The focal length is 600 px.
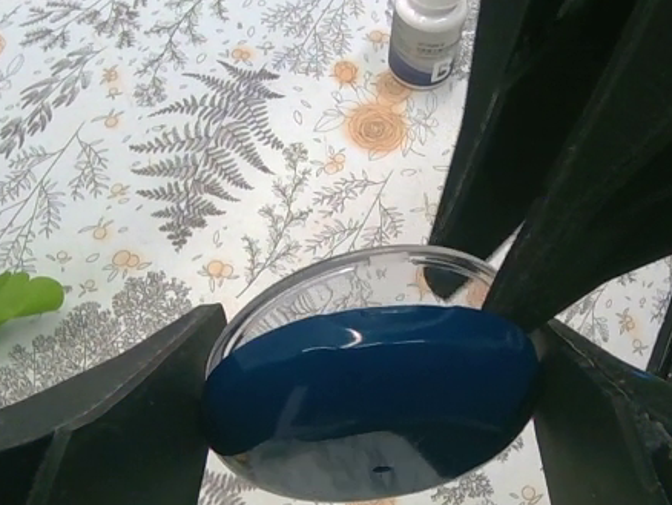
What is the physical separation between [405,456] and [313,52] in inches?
15.85

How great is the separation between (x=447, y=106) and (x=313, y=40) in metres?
0.12

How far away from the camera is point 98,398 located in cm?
9.1

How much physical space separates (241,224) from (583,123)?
1.061ft

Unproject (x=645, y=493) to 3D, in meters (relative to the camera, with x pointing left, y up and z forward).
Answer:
(-0.042, -0.033, 0.079)

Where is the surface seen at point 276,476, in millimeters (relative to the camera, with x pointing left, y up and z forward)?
(11, -44, 118)

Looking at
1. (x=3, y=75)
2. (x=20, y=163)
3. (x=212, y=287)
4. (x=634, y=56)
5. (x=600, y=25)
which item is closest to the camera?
(x=634, y=56)

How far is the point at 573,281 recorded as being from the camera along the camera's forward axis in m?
0.11

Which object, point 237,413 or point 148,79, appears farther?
point 148,79

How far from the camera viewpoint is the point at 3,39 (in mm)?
467

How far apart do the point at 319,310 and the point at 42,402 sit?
0.150 feet

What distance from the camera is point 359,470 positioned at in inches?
4.56

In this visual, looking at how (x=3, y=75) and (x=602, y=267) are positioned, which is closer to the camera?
(x=602, y=267)

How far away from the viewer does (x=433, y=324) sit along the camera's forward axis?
0.343 feet

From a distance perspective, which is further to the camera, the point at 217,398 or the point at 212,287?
the point at 212,287

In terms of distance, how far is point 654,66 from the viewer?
0.269 feet

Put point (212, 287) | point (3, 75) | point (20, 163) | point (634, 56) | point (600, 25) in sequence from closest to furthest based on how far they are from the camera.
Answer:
point (634, 56)
point (600, 25)
point (212, 287)
point (20, 163)
point (3, 75)

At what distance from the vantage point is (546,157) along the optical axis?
0.413 ft

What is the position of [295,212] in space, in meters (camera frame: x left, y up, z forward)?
(0.027, 0.027, 0.408)

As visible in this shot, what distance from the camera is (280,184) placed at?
1.366 ft

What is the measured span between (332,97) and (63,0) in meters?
0.23

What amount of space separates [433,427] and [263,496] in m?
0.25

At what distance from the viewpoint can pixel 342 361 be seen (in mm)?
103
